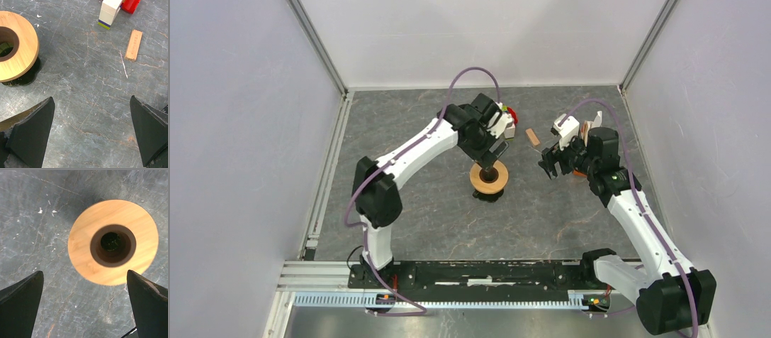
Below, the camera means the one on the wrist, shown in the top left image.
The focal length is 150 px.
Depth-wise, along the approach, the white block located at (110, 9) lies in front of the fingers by 23 centimeters.
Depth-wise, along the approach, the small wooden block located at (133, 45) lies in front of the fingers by 21 centimeters.
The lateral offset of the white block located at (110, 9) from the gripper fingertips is 4 centimeters right.
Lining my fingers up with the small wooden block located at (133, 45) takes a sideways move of 9 centimeters right.
